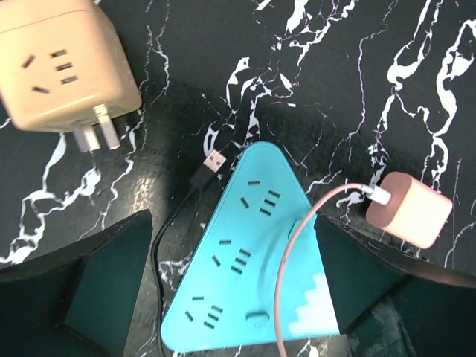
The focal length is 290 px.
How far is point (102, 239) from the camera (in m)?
0.099
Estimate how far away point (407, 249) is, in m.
0.234
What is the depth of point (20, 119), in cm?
14.0
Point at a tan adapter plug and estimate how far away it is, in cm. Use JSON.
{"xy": [67, 79], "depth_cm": 13.9}
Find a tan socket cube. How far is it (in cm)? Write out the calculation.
Pixel: (415, 215)
Edges: (396, 236), (423, 183)
Size in the image = √((423 − 396)² + (236 − 183)²) = 59 px
True size ≈ 4.0 cm
Depth = focal length × true size / size in the image = 290 × 4.0 / 59 = 19.7 cm
